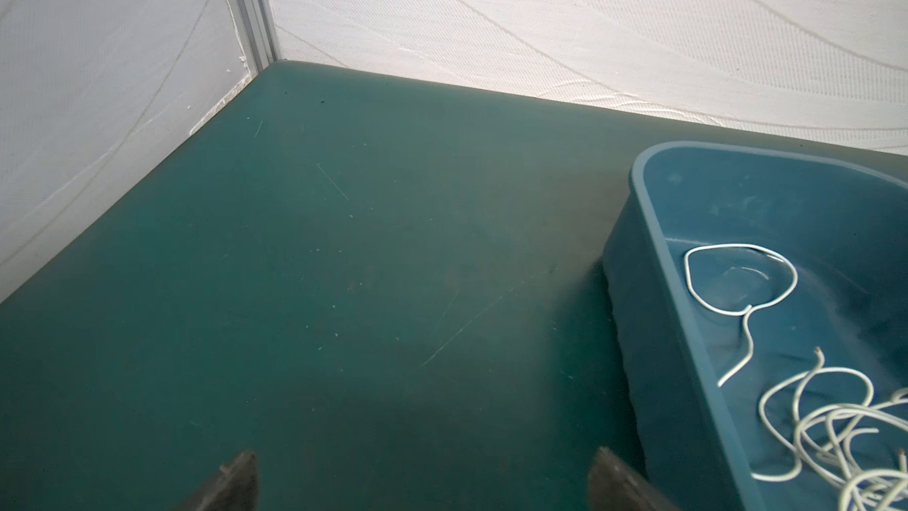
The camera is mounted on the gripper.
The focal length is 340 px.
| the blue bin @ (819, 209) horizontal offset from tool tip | right 24cm |
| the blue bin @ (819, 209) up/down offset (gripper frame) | up 3cm |
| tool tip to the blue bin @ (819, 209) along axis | 14cm |
